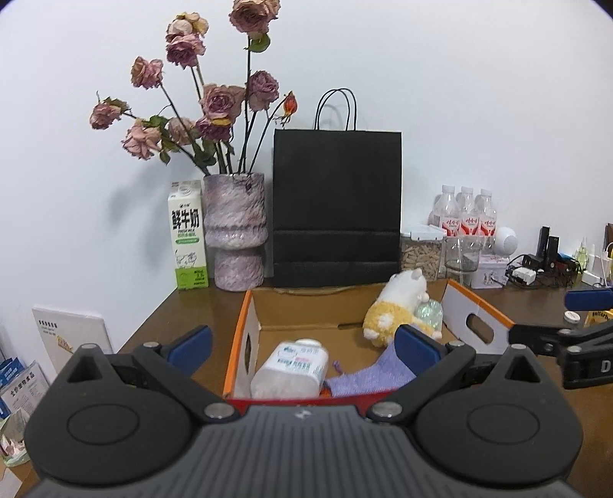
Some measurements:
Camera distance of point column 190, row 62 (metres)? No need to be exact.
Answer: Estimated at 0.35 m.
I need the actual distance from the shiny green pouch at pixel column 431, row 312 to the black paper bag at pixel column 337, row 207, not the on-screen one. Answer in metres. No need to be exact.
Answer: I'd say 0.27 m.
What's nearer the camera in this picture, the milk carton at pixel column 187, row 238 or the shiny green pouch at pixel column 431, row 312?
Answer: That's the shiny green pouch.
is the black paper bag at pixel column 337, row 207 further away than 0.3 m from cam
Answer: Yes
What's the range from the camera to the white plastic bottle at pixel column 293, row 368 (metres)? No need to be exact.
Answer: The camera is 0.28 m from the white plastic bottle at pixel column 293, row 368.
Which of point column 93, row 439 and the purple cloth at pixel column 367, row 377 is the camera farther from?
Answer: I'd go with the purple cloth at pixel column 367, row 377.
